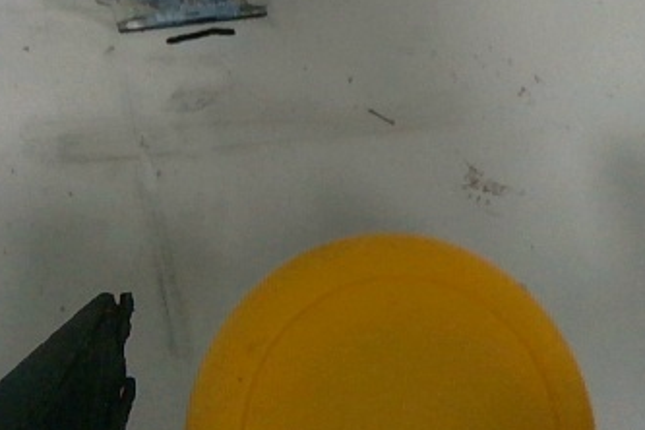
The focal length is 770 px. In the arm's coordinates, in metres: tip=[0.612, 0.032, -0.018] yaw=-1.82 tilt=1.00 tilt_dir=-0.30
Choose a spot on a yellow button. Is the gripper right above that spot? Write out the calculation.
Yellow button: at (390, 423)
Going straight down, the gripper lands at: (406, 296)
Gap right in the picture ≈ -0.006 m
Gap up in the picture ≈ -0.018 m
Picture right, in the arm's axes = (cos(yaw), sin(yaw)) = (cos(-1.82), sin(-1.82)) = (-0.247, -0.969)
Picture up, in the arm's axes = (-sin(yaw), cos(yaw)) = (0.969, -0.247)
Move = gap right × picture right + gap up × picture up = -0.006 × (-0.247, -0.969) + (-0.018) × (0.969, -0.247) = (-0.016, 0.010) m
New position = tip + move = (0.612, 0.032) + (-0.016, 0.010) = (0.596, 0.042) m
Length of the move = √((-0.016)² + 0.010²) = 0.019 m
Lined up (within 0.02 m)? 0.019 < 0.02, so yes
